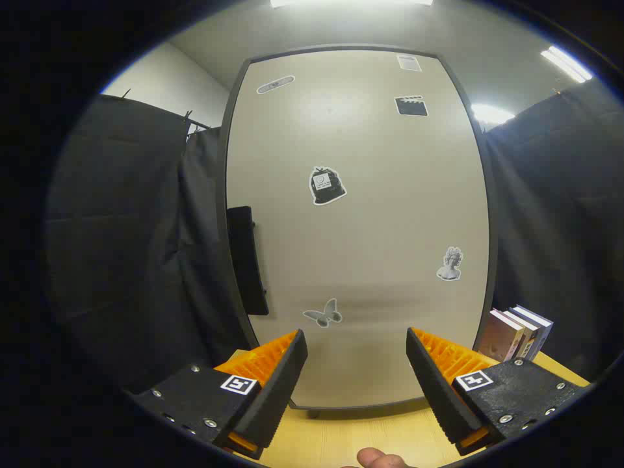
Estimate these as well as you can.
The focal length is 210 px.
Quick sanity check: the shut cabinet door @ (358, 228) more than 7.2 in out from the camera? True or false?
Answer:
true
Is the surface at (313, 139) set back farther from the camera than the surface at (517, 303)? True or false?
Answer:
false
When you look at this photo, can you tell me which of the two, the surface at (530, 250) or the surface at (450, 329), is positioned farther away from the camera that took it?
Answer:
the surface at (530, 250)
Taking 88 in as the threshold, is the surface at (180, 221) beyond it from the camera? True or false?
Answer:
false
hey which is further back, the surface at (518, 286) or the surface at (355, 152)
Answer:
the surface at (518, 286)
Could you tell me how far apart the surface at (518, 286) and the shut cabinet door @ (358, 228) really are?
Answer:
32.7 in
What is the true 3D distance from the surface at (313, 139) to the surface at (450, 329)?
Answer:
13.6 in
